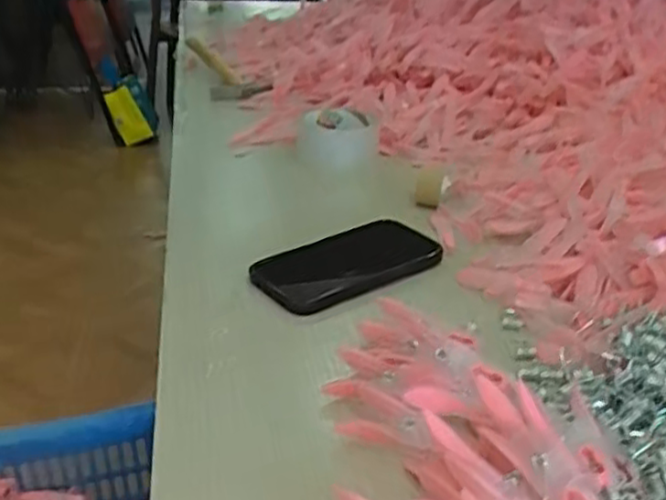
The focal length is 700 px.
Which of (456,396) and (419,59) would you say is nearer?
(456,396)

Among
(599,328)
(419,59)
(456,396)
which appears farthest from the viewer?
(419,59)

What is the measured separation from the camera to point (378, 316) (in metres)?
0.481

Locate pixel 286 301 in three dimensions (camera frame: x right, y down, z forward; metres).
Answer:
(-0.033, 0.037, 0.505)

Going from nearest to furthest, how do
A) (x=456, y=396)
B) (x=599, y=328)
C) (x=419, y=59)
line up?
(x=456, y=396)
(x=599, y=328)
(x=419, y=59)

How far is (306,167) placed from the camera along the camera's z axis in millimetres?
824

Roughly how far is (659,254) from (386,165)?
0.383 metres

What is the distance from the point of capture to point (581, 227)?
57.3 centimetres

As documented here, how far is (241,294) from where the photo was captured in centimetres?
52.4

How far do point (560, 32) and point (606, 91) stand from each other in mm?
117

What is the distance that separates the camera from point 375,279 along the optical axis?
1.773 feet

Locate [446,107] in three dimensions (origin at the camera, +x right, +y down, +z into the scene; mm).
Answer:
(150, -188, 920)

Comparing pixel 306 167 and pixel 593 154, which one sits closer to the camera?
pixel 593 154

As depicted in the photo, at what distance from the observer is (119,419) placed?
884 mm

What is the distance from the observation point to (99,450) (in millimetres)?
893

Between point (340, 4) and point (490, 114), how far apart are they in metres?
0.562

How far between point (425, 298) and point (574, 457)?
20.1cm

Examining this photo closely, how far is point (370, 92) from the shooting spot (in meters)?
1.000

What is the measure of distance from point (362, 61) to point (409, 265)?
1.887 feet

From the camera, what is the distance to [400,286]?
54.3 cm

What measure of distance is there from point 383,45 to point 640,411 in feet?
2.596

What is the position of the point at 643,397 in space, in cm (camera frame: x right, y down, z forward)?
(17.7, 8.4, 39.8)
